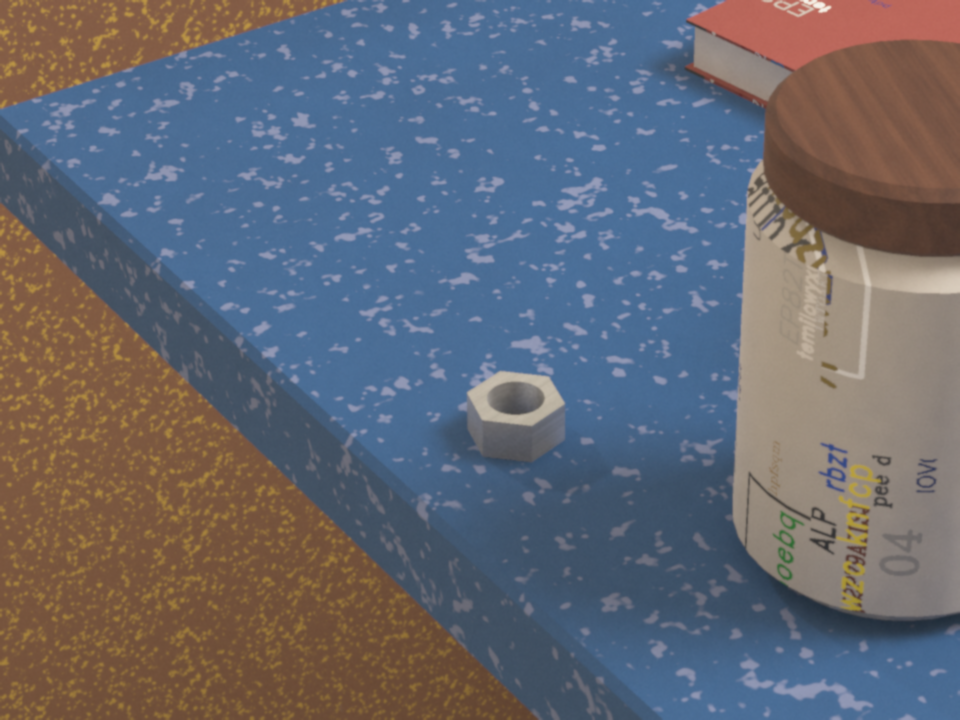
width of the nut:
2.2 cm
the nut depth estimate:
63.1 cm
